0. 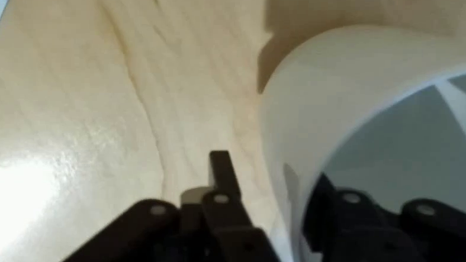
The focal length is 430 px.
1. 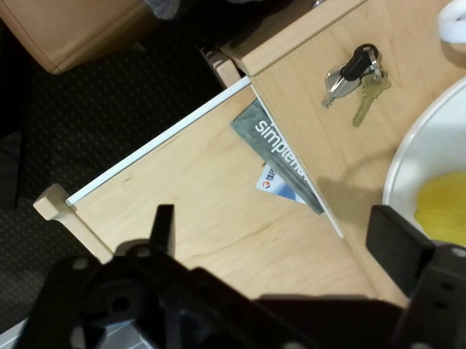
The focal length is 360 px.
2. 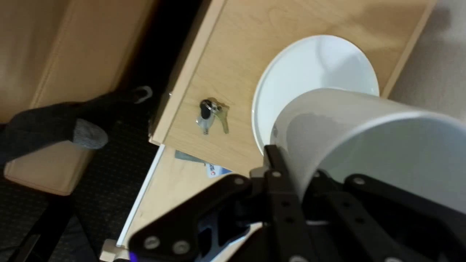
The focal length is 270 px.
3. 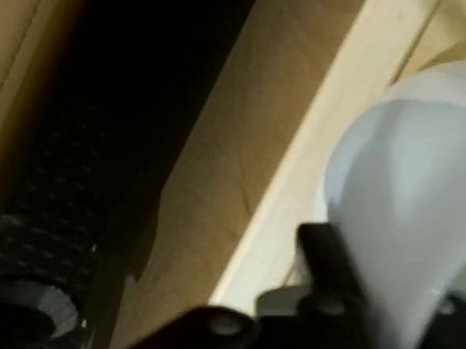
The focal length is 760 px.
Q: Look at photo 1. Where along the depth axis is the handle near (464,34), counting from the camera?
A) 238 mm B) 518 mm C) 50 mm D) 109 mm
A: A) 238 mm
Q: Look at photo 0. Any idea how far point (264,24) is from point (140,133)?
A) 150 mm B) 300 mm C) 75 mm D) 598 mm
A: C) 75 mm
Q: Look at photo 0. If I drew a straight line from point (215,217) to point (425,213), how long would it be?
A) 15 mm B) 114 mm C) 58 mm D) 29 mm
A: C) 58 mm
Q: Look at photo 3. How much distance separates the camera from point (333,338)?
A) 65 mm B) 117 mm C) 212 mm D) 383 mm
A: B) 117 mm
